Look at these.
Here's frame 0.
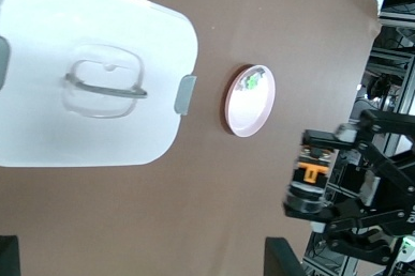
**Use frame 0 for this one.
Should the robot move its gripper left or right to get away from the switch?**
left

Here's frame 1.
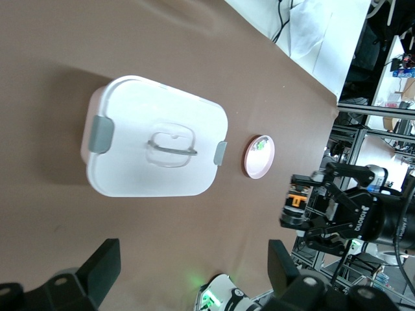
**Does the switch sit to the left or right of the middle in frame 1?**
right

